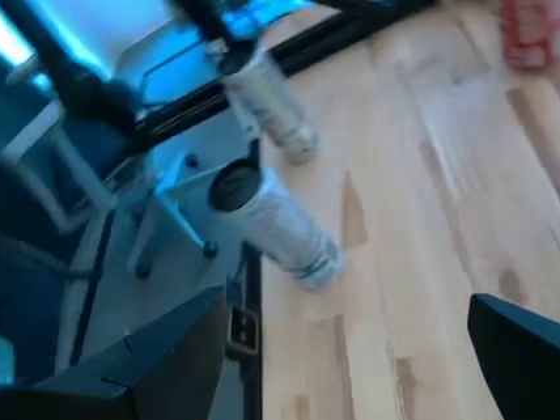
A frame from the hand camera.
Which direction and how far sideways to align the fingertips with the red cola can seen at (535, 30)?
21.1cm to the right
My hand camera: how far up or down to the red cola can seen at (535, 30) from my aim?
10.2cm up
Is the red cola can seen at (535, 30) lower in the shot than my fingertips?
no
